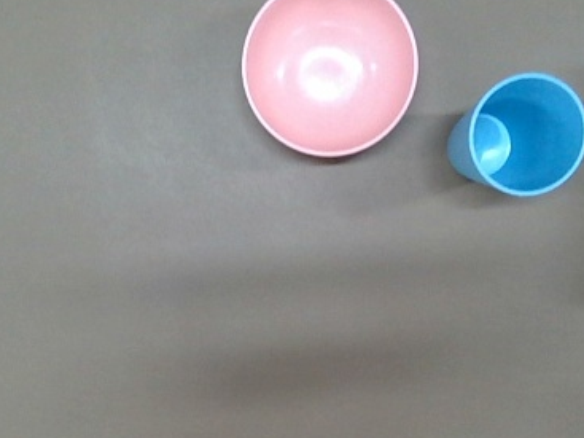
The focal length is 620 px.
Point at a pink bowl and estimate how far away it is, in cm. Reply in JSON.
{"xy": [330, 50], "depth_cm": 50.4}
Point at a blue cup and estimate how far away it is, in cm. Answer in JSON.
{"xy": [521, 142], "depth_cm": 50.7}
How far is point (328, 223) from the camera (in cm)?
54.2
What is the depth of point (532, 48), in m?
0.52
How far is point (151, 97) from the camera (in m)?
0.53
